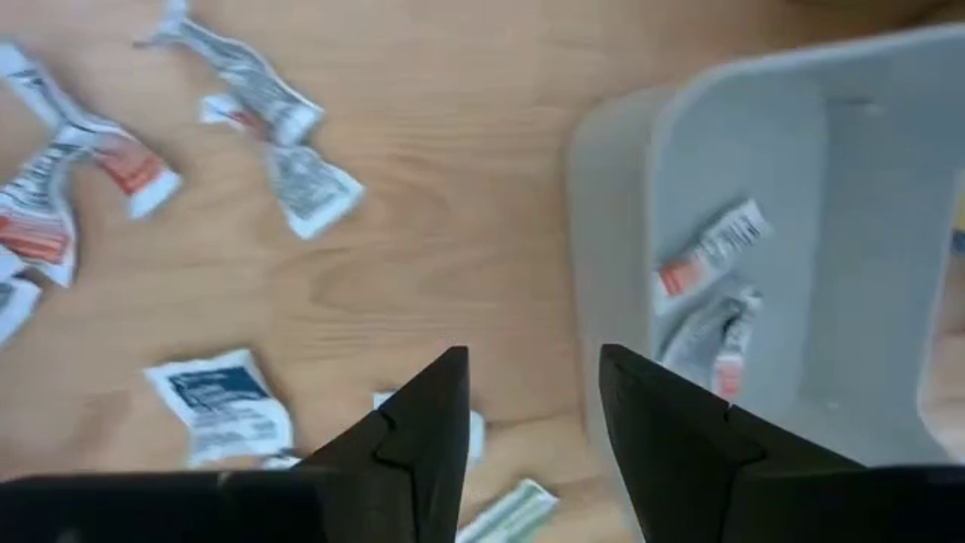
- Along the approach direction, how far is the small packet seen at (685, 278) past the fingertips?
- 113 millimetres.
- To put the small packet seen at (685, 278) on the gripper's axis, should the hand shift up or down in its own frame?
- Down.
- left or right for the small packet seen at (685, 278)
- Right.
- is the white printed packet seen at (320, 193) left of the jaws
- Yep.
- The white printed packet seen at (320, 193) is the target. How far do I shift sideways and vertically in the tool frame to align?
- Left: 72 millimetres and up: 22 millimetres.
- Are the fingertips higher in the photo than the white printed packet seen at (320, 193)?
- Nope.
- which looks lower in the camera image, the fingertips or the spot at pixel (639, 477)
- The spot at pixel (639, 477).
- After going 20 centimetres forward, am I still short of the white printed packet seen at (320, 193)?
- Nope.
